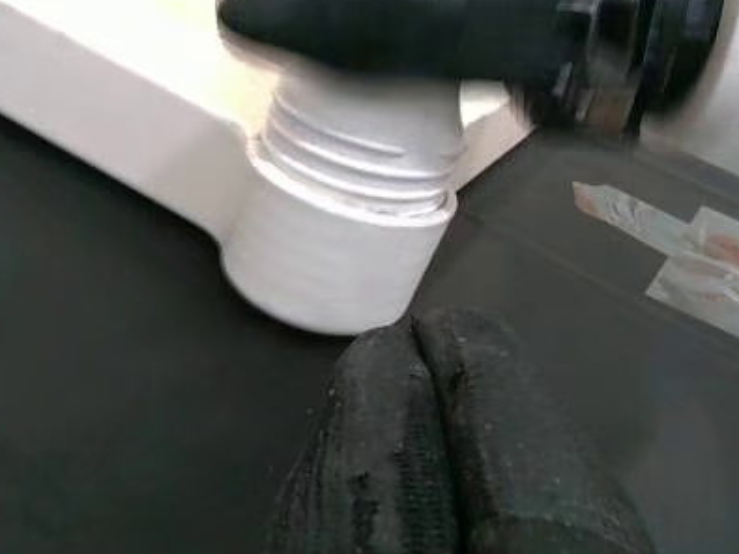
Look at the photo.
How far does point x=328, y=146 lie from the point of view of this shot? 0.177 meters
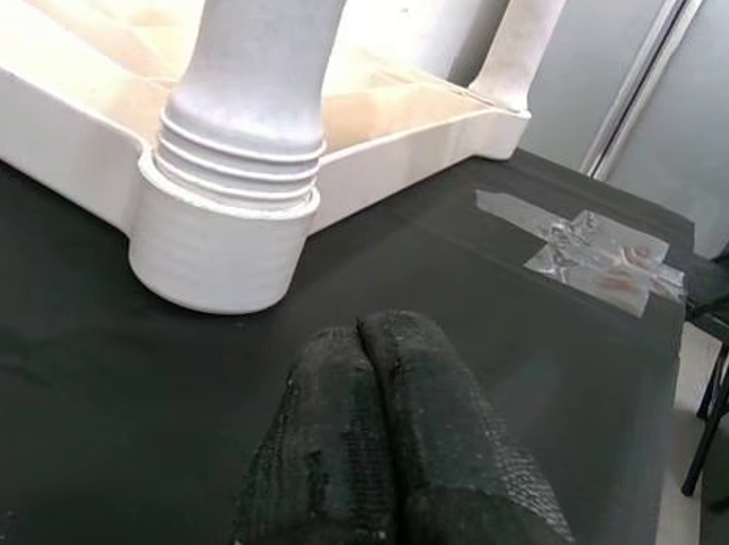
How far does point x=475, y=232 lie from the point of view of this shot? 0.375 meters
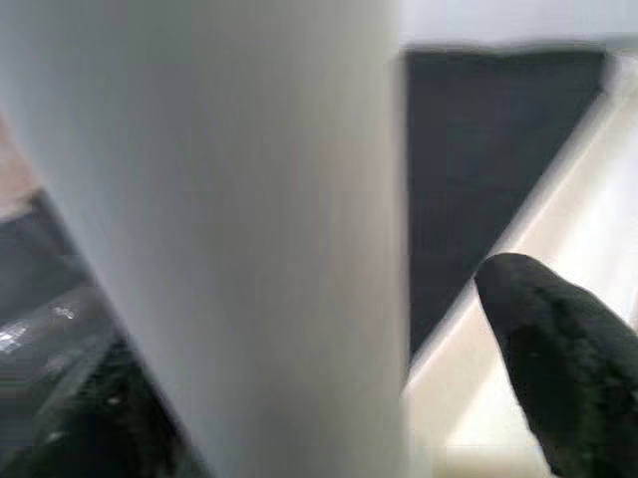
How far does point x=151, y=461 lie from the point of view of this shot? 0.063 meters
